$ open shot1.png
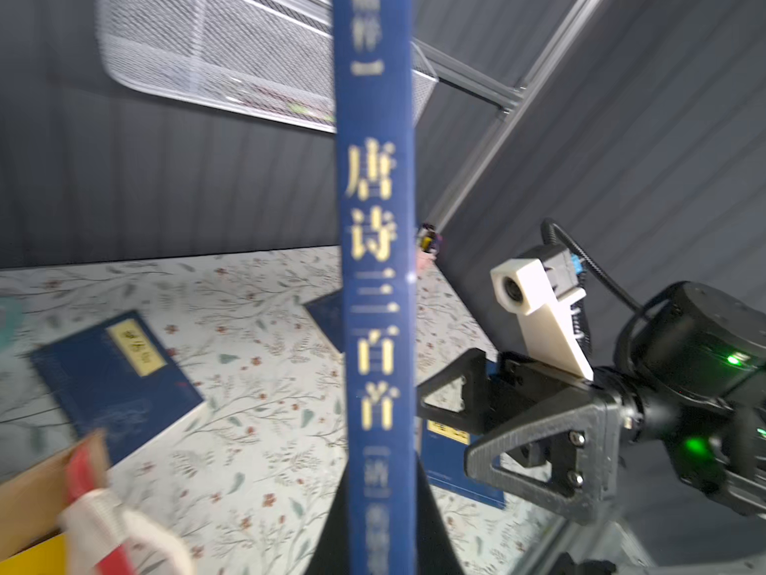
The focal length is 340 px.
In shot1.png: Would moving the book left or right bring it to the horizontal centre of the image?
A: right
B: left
A
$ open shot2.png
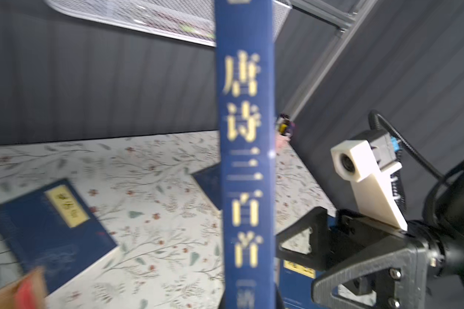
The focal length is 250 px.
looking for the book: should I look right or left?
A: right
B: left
B
